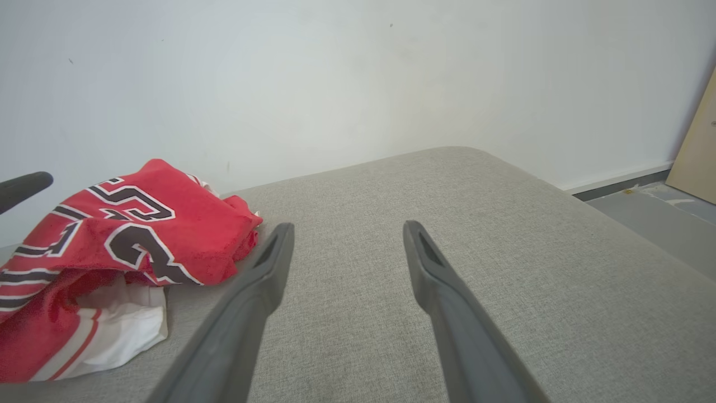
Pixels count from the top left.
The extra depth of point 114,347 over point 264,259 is 4.0 inches.
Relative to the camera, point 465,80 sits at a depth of 22.7 inches.
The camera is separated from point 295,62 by 20.1 inches.
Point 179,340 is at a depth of 8.0 inches.
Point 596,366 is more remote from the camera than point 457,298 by 3.2 inches.
